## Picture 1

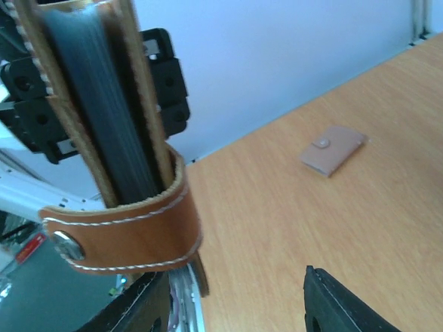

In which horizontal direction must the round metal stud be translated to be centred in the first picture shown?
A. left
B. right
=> B. right
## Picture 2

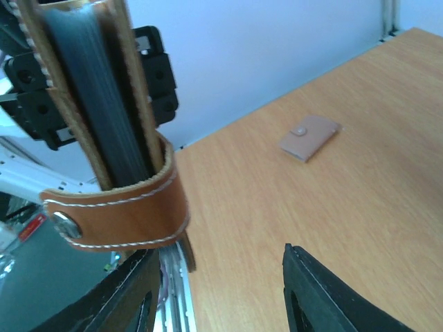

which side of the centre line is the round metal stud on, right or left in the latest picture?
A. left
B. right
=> A. left
